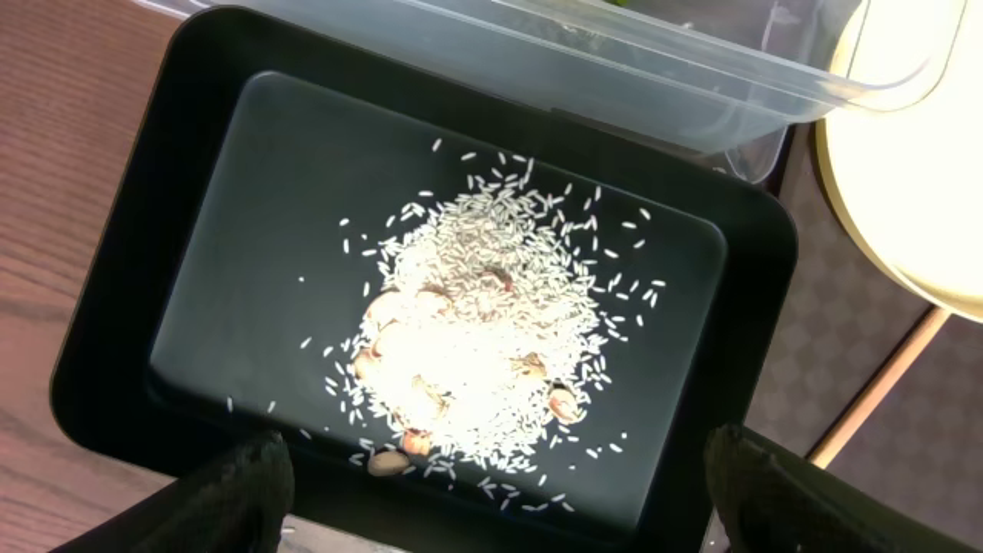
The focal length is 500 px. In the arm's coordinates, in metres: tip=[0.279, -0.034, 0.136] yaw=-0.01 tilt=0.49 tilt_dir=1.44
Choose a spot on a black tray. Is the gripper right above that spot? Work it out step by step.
Black tray: at (295, 123)
Going straight down, the gripper lands at: (474, 358)
Error right in the picture ≈ -0.086 m
Error up in the picture ≈ 0.110 m
Picture right, in the arm's axes = (cos(yaw), sin(yaw)) = (cos(-0.01), sin(-0.01)) = (1.000, -0.010)
Picture up, in the arm's axes = (-sin(yaw), cos(yaw)) = (0.010, 1.000)
Move = error right × picture right + error up × picture up = -0.086 × (1.000, -0.010) + 0.110 × (0.010, 1.000) = (-0.085, 0.111) m
Goal = tip + move = (0.279, -0.034) + (-0.085, 0.111) = (0.194, 0.077) m
Distance to move = √((-0.085)² + 0.111²) = 0.140 m
Lined up (within 0.02 m)? 0.140 ≥ 0.02, so no
